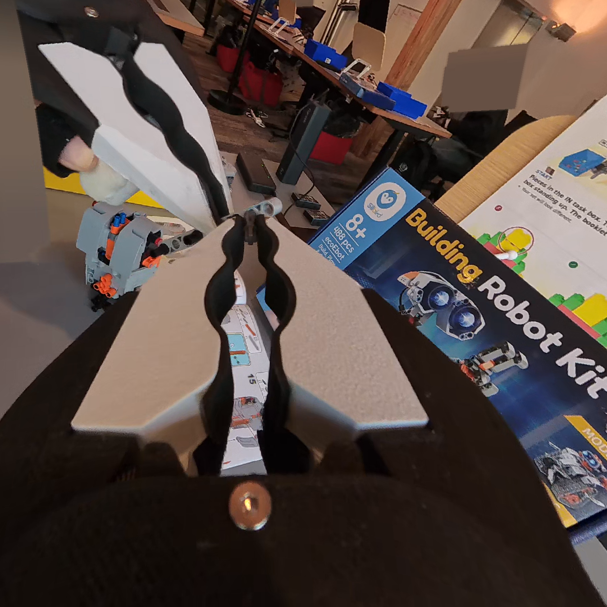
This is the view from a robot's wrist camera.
Question: distance from the open booklet at 244,358 to the blue kit box at 479,335? No need to be exact.
Answer: 23 centimetres.

Question: distance from the printed instruction board at 595,194 to the surface at 563,257? No need to be exact.
Answer: 6 centimetres.

Question: distance from the surface at 350,372 to the surface at 55,107? No need to be exact.
Answer: 14 centimetres.

Question: distance from the surface at 317,180 to the surface at 125,522? No need to be exact.
Answer: 298 centimetres.

Question: distance from the surface at 560,404 to the surface at 159,85? No need to be exact.
Answer: 33 centimetres.

Question: what is distance of the blue kit box at 479,335 to the camera
No need to be exact.
Answer: 33 centimetres.

Question: Give the depth of the printed instruction board at 595,194 relative to the camera. No need to be exact.
Answer: 36 centimetres.

Question: How much further from the camera does the surface at 350,372 appear to be than the surface at 125,522? No need to be exact.
Answer: 3 centimetres.

